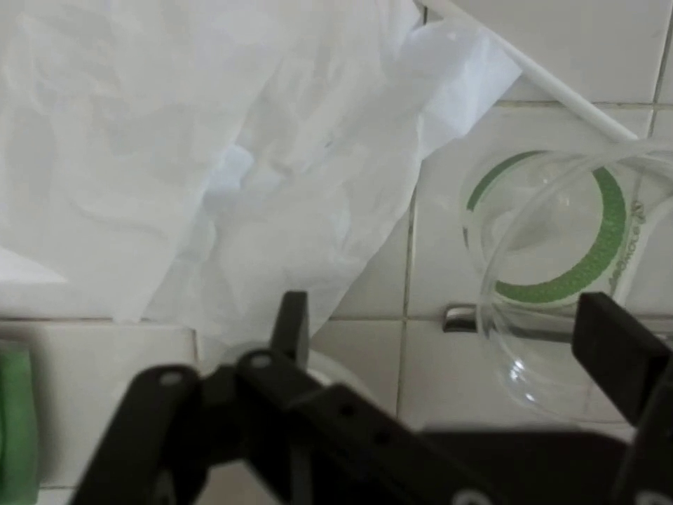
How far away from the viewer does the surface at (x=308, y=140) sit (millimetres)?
That's 241 millimetres.
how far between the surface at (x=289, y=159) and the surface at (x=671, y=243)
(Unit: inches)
The distance is about 8.0 inches.
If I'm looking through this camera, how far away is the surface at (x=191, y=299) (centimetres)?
Around 26.7 centimetres.
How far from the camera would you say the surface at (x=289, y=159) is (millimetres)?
About 243 millimetres.
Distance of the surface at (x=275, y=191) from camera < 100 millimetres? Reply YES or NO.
NO
